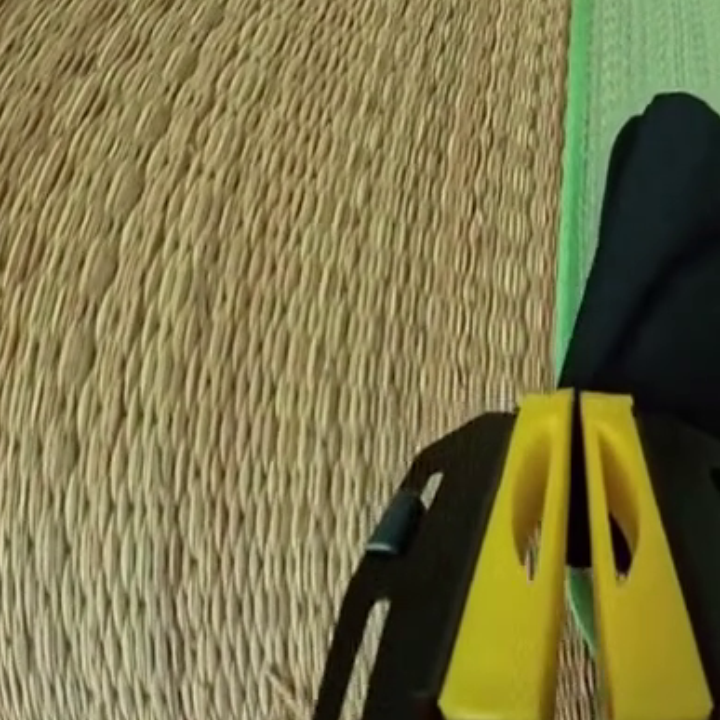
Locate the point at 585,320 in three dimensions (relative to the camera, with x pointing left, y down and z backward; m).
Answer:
(-0.087, -0.017, -0.192)

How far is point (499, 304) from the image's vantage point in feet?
0.617

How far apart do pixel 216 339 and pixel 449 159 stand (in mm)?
108

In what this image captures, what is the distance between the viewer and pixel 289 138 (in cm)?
17.0

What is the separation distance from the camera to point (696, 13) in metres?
0.301

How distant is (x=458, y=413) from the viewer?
0.173 meters

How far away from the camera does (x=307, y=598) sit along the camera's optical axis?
5.59 inches

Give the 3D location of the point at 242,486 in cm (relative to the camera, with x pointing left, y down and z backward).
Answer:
(3.3, 3.3, -14.4)

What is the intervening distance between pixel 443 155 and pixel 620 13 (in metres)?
0.189

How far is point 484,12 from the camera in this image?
21.6 cm

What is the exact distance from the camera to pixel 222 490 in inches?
5.62

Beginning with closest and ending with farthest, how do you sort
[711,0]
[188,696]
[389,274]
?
[188,696]
[389,274]
[711,0]

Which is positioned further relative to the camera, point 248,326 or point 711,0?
point 711,0

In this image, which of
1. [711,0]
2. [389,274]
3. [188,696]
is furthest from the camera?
[711,0]

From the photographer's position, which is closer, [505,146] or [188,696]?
[188,696]

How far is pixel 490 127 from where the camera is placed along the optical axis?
0.667 feet

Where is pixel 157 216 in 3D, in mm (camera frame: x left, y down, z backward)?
(61, -41, -151)

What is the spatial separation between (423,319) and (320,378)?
0.041 metres

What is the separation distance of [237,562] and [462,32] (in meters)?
0.220

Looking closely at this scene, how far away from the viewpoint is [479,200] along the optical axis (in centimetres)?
19.4

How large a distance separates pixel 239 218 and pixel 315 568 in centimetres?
10.2

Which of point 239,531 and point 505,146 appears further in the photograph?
point 505,146

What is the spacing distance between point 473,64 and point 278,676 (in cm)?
23.6
